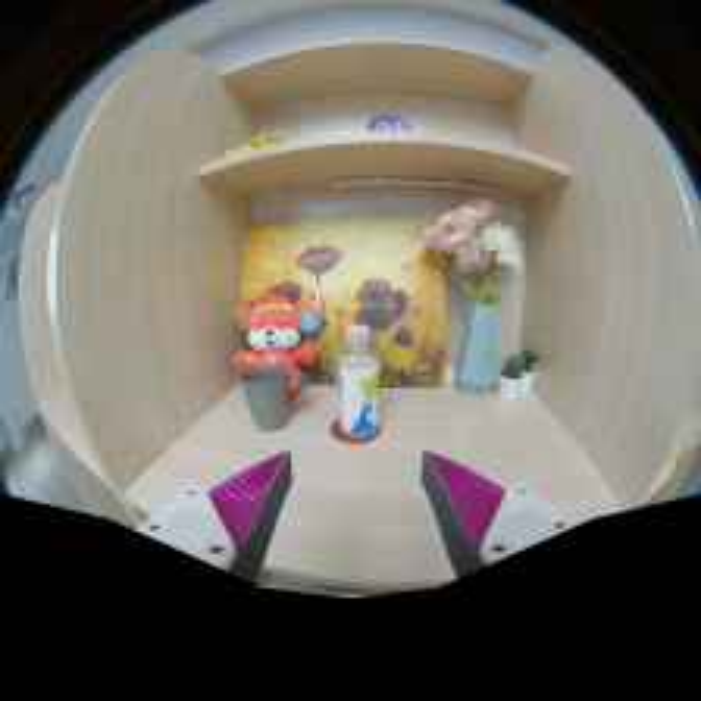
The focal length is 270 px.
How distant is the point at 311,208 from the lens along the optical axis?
63.5 centimetres

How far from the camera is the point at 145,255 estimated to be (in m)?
0.325

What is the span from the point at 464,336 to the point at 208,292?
22.30 inches

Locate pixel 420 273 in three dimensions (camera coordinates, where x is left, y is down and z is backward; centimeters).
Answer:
(-15.7, -17.0, -58.7)

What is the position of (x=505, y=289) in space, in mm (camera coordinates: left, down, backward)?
(-404, -157, -624)

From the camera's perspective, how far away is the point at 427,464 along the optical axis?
0.466 feet

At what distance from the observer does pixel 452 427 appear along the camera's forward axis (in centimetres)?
46.5

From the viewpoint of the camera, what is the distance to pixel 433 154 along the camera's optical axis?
396 millimetres

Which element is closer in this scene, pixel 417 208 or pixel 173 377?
pixel 173 377

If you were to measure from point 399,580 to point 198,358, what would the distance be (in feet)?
1.718

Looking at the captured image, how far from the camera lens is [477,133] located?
1.621ft

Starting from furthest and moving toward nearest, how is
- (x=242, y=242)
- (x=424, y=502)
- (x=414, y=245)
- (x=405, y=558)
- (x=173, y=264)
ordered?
1. (x=242, y=242)
2. (x=414, y=245)
3. (x=173, y=264)
4. (x=424, y=502)
5. (x=405, y=558)

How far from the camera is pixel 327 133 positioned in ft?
1.832

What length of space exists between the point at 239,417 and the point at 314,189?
0.579m

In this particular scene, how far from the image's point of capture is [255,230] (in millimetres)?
635

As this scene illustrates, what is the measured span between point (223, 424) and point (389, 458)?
32.3 centimetres

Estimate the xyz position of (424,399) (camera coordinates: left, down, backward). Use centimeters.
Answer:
(-15.9, 10.8, -57.8)

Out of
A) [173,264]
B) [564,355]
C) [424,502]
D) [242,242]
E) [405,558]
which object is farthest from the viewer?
[242,242]

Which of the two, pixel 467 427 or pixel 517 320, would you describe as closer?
pixel 467 427

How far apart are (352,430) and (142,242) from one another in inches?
18.45

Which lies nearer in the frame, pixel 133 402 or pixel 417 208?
pixel 133 402

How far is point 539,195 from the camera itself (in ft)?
1.457

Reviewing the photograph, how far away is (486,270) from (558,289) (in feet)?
0.572
